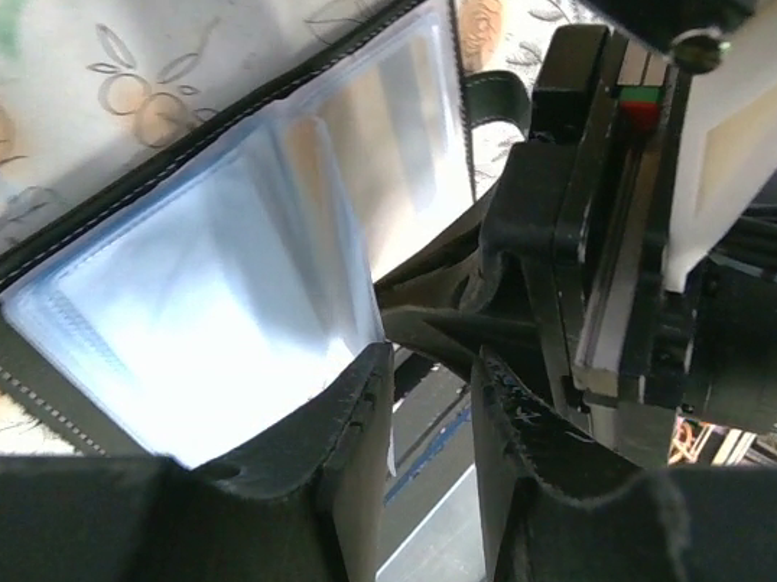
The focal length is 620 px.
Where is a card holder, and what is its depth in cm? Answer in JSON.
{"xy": [172, 315], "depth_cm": 16.7}
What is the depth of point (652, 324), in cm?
9.1
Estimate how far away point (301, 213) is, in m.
0.182
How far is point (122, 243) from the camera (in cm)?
14.4
